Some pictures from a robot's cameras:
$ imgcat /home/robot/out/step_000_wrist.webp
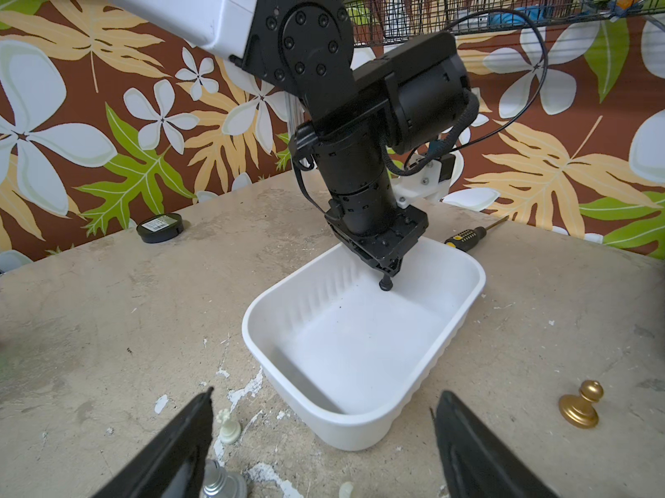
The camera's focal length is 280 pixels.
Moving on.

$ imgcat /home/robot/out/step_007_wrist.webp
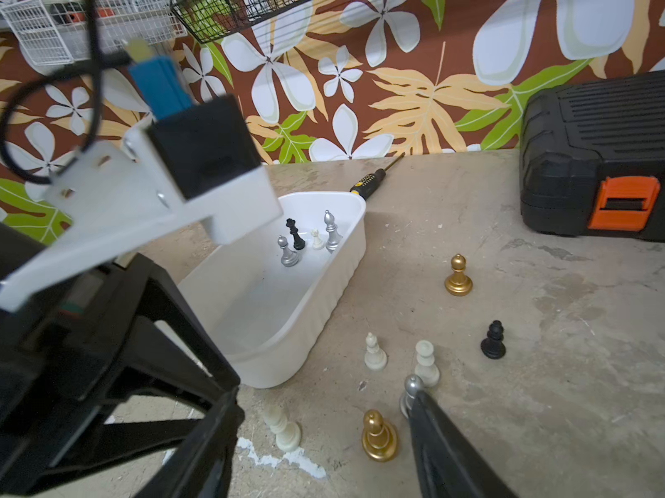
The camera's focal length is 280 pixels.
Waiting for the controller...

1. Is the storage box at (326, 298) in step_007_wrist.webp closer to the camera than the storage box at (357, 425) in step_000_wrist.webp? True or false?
false
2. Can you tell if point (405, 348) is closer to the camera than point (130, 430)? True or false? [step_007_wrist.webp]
false
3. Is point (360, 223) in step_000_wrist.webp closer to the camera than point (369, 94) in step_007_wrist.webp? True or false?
true
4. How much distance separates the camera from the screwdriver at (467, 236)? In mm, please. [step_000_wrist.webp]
440mm
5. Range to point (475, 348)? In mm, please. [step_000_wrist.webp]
304mm
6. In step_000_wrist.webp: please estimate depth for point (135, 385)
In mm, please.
283mm
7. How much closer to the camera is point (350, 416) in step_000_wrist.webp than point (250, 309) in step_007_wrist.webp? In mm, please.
154mm
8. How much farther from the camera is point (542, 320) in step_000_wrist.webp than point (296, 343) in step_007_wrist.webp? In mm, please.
97mm
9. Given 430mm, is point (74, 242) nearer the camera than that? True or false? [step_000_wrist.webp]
false
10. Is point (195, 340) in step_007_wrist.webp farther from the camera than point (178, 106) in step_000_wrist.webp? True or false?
false
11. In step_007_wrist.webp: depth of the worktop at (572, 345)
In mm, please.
225mm
